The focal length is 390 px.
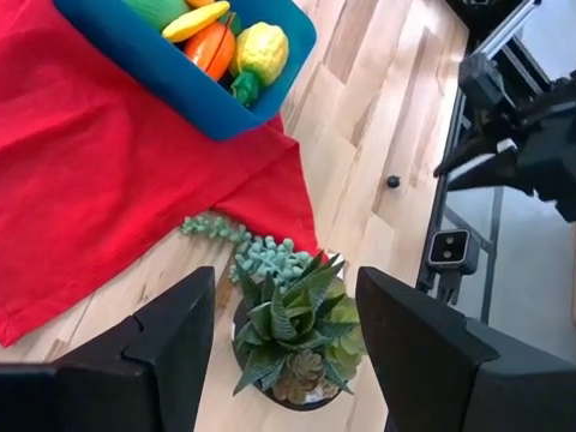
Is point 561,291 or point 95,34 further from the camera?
point 561,291

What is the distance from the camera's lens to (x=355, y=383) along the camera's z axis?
1.263 ft

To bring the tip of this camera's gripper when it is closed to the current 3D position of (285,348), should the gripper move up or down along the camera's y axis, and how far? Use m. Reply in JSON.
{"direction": "down", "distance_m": 0.065}

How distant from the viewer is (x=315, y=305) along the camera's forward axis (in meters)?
0.240

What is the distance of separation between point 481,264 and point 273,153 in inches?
89.66

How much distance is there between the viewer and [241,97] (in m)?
0.334

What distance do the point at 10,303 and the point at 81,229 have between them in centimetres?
6.2

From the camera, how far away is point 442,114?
0.579 metres

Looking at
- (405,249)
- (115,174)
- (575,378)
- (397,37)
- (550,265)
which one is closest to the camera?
(575,378)

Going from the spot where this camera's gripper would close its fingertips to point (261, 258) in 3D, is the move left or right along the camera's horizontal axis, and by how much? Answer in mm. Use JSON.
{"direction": "left", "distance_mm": 22}

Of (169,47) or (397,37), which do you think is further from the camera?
(397,37)

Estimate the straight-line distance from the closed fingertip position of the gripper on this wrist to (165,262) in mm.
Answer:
208

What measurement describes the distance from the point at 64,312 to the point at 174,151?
0.145 meters

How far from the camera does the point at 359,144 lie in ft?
1.500

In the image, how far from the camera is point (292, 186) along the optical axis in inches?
14.82

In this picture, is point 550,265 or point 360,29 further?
point 550,265

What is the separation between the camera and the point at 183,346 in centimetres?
7.2

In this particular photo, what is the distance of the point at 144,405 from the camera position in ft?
0.178

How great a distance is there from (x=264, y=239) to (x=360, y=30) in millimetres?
325

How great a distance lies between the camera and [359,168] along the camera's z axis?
0.449 m

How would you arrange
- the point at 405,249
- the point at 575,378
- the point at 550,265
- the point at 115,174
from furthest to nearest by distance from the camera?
the point at 550,265, the point at 405,249, the point at 115,174, the point at 575,378

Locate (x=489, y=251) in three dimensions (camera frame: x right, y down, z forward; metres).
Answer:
(1.186, 0.211, 2.391)

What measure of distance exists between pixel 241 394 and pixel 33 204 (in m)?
0.212

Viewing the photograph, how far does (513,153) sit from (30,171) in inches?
15.18

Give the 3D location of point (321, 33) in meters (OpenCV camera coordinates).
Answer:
(0.037, -0.213, 0.458)

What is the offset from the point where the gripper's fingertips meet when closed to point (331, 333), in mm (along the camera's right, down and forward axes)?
(27, 57, 148)

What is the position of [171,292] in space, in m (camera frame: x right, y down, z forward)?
(-0.026, 0.017, 0.085)
